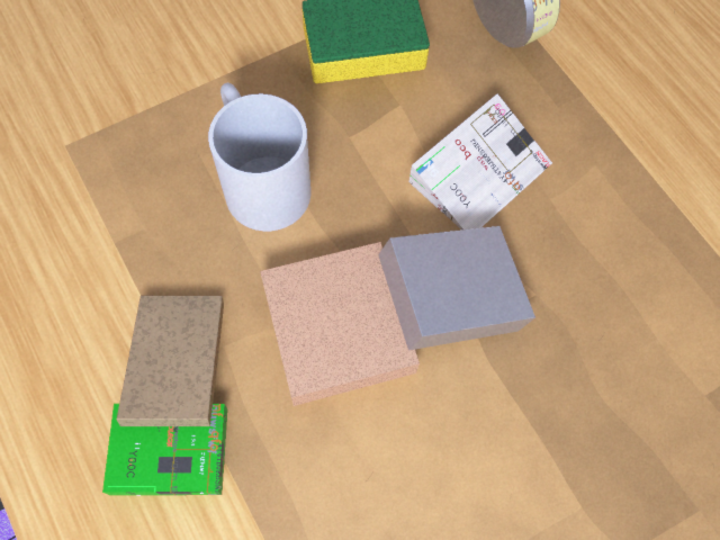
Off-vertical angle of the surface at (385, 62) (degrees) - 1°
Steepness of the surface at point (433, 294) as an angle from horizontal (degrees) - 17°
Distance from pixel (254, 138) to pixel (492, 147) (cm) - 19 centimetres
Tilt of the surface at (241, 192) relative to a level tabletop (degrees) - 90°
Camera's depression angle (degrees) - 67°
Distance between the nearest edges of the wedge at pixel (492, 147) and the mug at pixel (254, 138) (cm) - 8 centimetres
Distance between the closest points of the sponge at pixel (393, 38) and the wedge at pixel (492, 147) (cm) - 7 centimetres
